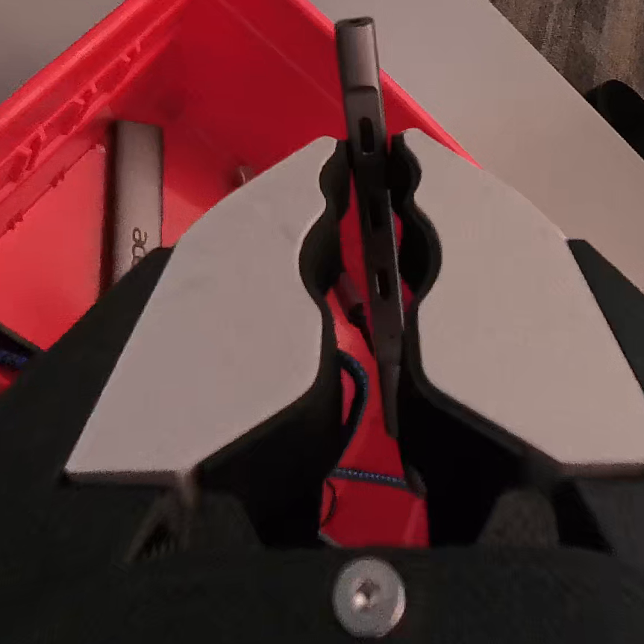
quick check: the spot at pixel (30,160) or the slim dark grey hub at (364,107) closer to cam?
the slim dark grey hub at (364,107)
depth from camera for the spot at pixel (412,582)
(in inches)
roughly 2.3 in
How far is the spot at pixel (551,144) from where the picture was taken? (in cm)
roughly 44.4 cm
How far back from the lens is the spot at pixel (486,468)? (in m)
roughly 0.072 m
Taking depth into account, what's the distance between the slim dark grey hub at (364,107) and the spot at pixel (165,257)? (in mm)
roughly 55 mm
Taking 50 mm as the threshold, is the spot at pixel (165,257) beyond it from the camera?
yes
